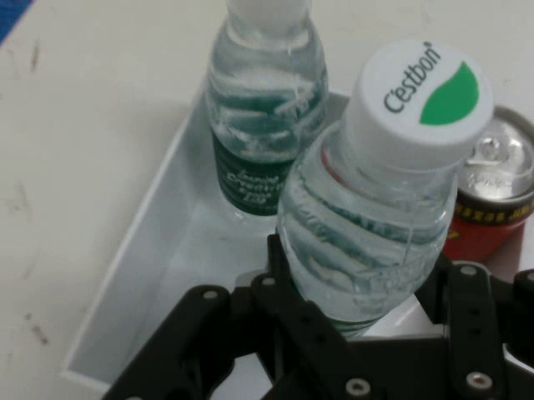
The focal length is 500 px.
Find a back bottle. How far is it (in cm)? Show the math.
Position in the image: (263, 126)
Edges: (209, 108), (324, 108)
Size in pixels = 324 - 209 = 115 px
Real size: about 5.4 cm
Depth = focal length * real size / size in pixels = 500 * 5.4 / 115 = 23.5 cm
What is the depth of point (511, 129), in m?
0.236
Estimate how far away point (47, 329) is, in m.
0.309
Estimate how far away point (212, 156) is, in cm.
33.7
